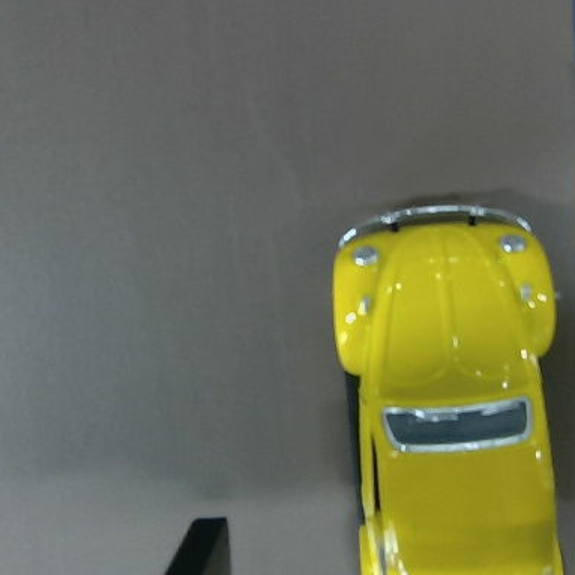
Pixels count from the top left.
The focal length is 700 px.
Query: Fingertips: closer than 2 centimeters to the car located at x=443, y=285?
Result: No
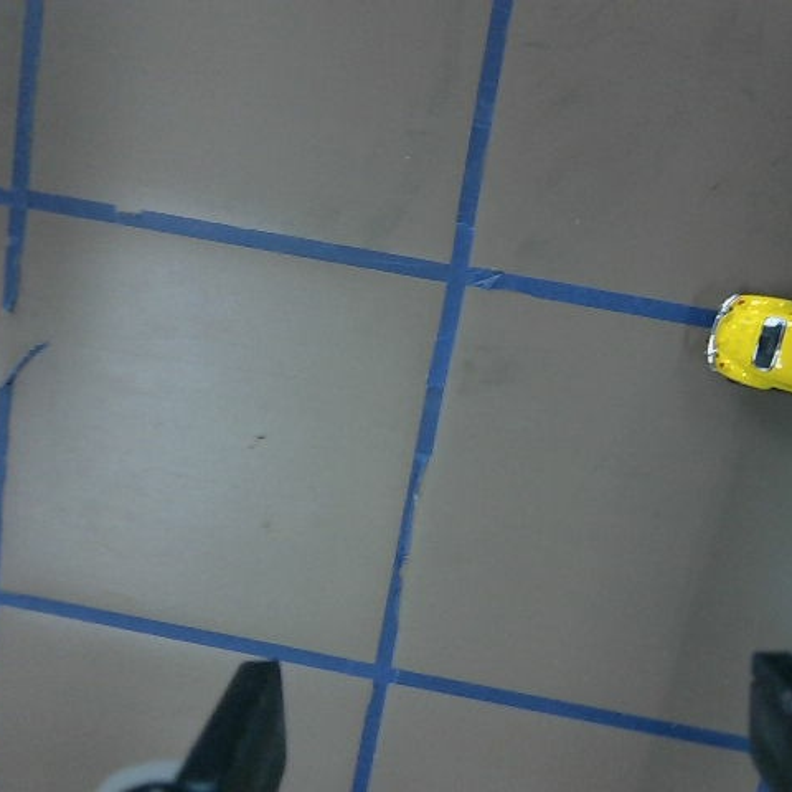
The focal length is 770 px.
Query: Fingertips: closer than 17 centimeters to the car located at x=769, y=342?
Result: No
